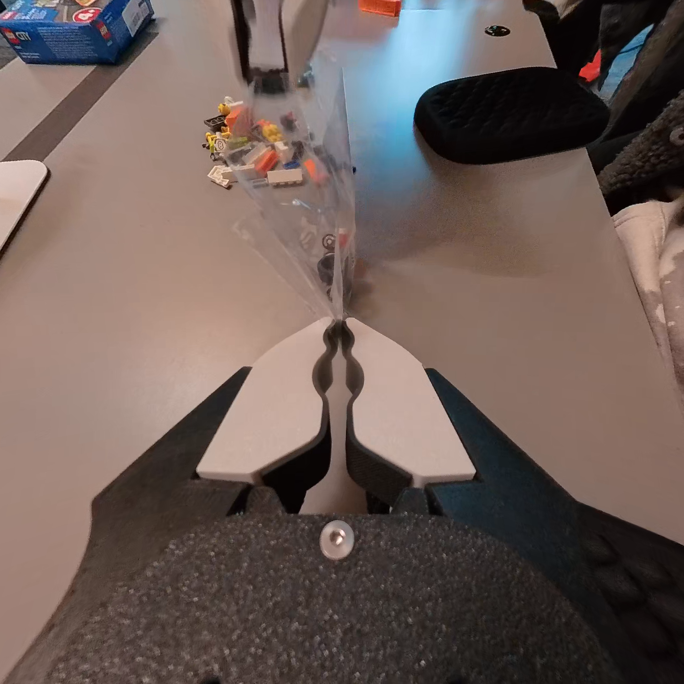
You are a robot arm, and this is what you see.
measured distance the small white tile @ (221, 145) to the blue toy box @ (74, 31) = 0.315 m
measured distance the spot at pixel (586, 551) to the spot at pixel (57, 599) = 0.258 m
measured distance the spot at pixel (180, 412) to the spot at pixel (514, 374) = 0.219 m
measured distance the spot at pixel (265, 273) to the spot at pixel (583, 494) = 0.252 m
